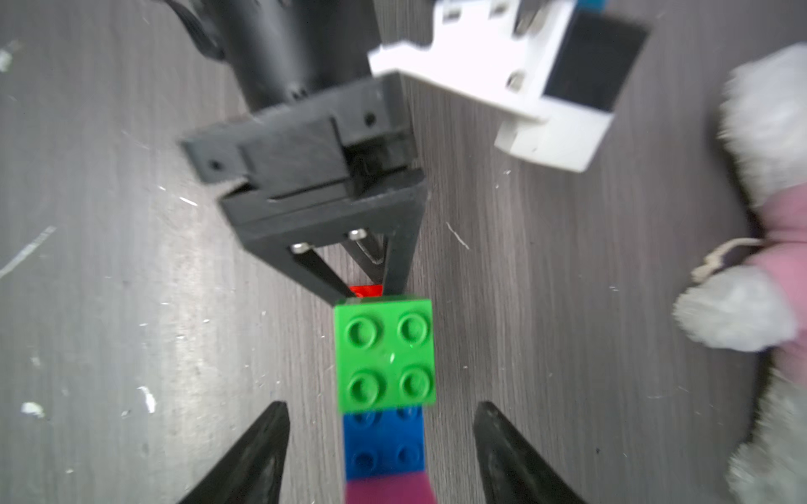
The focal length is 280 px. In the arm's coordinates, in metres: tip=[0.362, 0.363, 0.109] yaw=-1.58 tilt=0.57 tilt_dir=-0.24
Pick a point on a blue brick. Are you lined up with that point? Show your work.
Blue brick: pixel (385, 450)
Going straight down, the gripper lands at: (390, 405)
Error right in the picture ~ -0.001 m
Error up in the picture ~ -0.015 m
Picture right, in the arm's axes = (cos(yaw), sin(yaw)) = (cos(-1.58), sin(-1.58)) = (-0.009, -1.000)
Picture up, in the arm's axes = (-sin(yaw), cos(yaw)) = (1.000, -0.009)
Move = error right * picture right + error up * picture up = -0.001 * (-0.009, -1.000) + (-0.015) * (1.000, -0.009) = (-0.015, 0.001) m
Goal = tip + move = (0.362, 0.363) + (-0.015, 0.001) = (0.347, 0.364) m
Distance to move = sqrt((-0.015)**2 + 0.001**2) = 0.015 m
Lined up (within 0.02 m)? 0.015 < 0.02, so yes
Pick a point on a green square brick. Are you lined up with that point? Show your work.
Green square brick: pixel (382, 328)
Going straight down, the gripper lands at: (390, 405)
Error right in the picture ~ -0.004 m
Error up in the picture ~ 0.028 m
Picture right, in the arm's axes = (cos(yaw), sin(yaw)) = (cos(-1.58), sin(-1.58)) = (-0.009, -1.000)
Picture up, in the arm's axes = (-sin(yaw), cos(yaw)) = (1.000, -0.009)
Move = error right * picture right + error up * picture up = -0.004 * (-0.009, -1.000) + 0.028 * (1.000, -0.009) = (0.028, 0.004) m
Goal = tip + move = (0.362, 0.363) + (0.028, 0.004) = (0.390, 0.367) m
Distance to move = sqrt(0.028**2 + 0.004**2) = 0.028 m
Lined up (within 0.02 m)? 0.028 >= 0.02, so no
